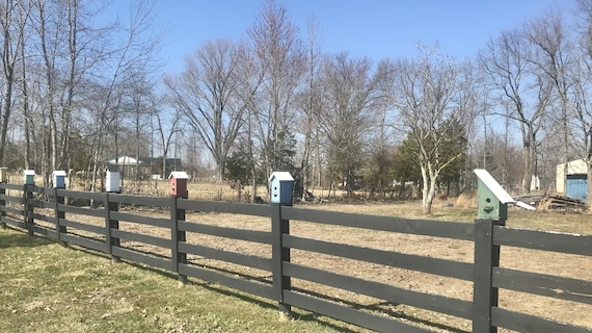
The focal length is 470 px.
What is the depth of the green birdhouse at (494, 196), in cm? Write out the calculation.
Edges: (486, 170), (486, 220)
Real size ≈ 31.9 cm
Size in pixels = 220 − 170 = 50 px
Distance = focal length × real size / size in pixels = 470 × 31.9 / 50 = 299.9 cm
